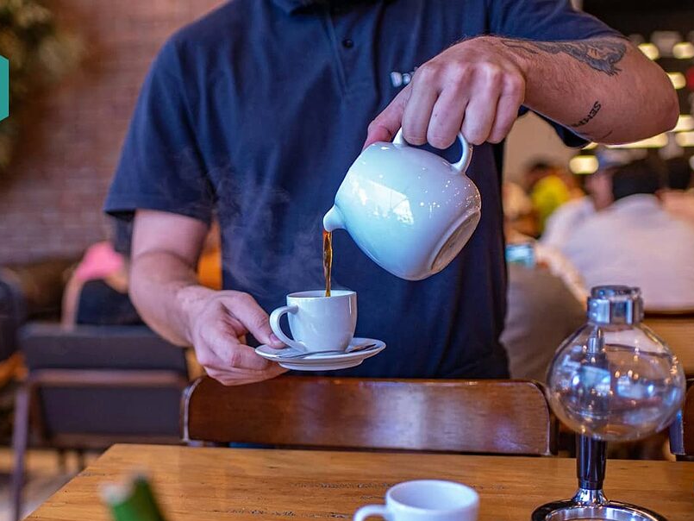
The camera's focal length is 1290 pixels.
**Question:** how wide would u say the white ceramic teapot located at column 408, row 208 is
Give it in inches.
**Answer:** ~5.7 in

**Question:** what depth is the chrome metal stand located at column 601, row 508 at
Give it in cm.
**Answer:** ~124.5 cm

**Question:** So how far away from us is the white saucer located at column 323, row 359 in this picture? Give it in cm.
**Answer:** ~132.7 cm

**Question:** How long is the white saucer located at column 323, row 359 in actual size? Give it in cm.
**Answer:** ~13.7 cm

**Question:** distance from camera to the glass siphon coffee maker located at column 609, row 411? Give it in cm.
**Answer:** ~117.8 cm

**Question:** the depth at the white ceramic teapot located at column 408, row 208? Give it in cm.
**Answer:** ~126.2 cm

